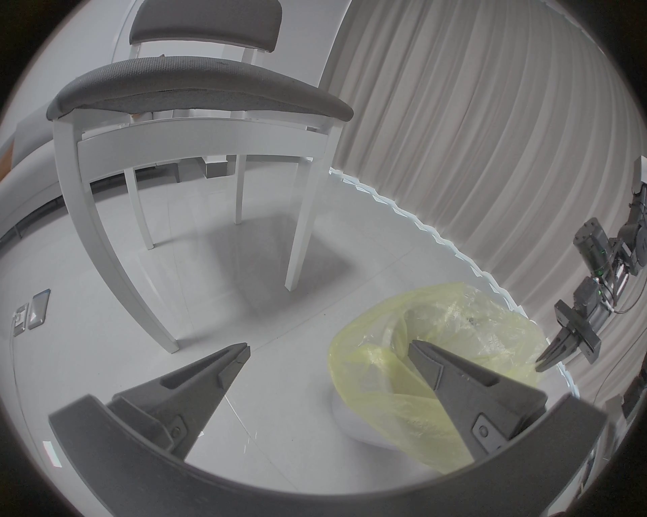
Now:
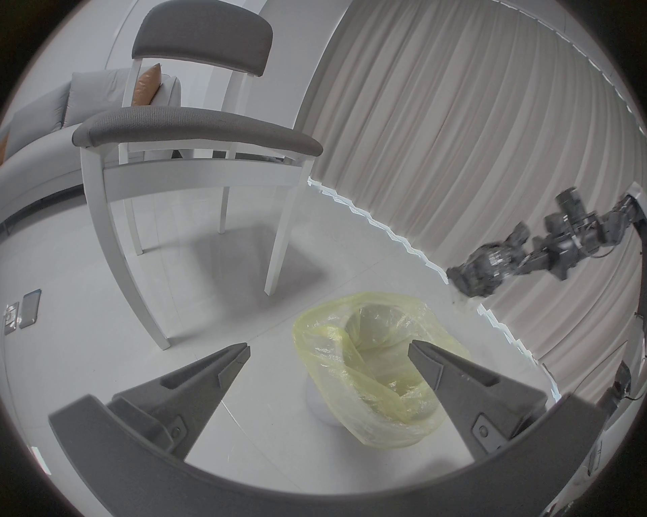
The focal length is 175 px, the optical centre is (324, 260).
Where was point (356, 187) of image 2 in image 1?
[378, 175]
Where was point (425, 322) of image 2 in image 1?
[476, 324]
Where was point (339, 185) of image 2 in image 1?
[361, 173]
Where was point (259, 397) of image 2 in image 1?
[279, 408]
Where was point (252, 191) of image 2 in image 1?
[271, 181]
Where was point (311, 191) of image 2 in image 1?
[332, 180]
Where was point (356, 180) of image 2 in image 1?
[379, 168]
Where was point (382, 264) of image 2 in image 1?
[411, 255]
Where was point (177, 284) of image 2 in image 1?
[189, 279]
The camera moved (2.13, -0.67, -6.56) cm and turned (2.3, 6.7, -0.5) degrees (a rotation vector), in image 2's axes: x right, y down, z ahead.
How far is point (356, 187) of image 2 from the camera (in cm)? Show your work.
Same point in image 1: (378, 175)
Lens distortion: too large to triangulate
Depth by eye ≈ 158.5 cm
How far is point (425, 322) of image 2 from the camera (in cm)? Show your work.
Same point in image 1: (476, 324)
Lens distortion: too large to triangulate
Depth by eye ≈ 31.5 cm
